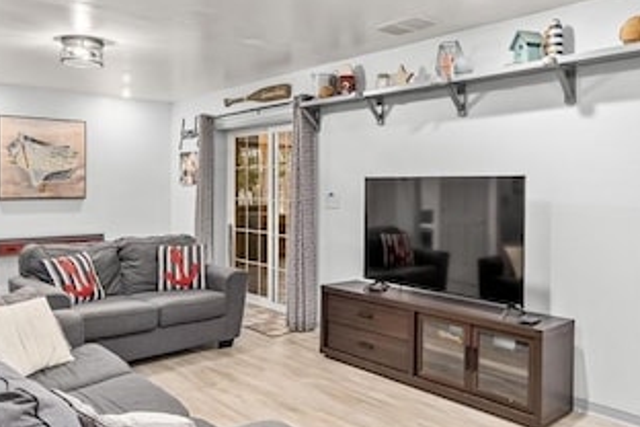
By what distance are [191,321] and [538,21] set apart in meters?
3.20

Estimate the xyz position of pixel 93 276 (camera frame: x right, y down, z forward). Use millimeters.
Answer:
(-1732, 474, 4709)

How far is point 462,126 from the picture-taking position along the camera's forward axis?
414 cm

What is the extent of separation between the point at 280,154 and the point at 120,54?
5.86 ft

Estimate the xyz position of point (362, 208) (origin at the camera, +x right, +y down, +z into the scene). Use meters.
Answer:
(0.35, -0.05, 4.97)

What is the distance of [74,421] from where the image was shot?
158cm

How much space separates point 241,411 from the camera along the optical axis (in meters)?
3.54

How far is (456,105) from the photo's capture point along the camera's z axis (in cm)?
410

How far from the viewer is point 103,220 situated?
23.1 feet

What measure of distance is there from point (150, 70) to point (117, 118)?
5.69ft

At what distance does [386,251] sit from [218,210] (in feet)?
9.22

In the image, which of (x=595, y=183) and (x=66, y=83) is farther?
(x=66, y=83)

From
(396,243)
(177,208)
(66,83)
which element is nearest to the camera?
(396,243)

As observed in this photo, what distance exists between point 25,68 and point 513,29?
4196 millimetres

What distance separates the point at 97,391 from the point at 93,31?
8.66ft

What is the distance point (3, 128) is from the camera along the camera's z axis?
627cm

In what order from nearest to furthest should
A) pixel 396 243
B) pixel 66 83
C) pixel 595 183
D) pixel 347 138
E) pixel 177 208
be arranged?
pixel 595 183, pixel 396 243, pixel 347 138, pixel 66 83, pixel 177 208

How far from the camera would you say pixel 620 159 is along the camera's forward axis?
3.31 m

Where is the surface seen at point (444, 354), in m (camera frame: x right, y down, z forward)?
(0.77, 0.86, 3.76)

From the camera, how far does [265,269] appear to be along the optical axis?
6381 millimetres

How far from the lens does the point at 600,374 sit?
343 centimetres

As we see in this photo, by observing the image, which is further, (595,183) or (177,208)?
(177,208)

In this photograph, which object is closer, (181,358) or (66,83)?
(181,358)
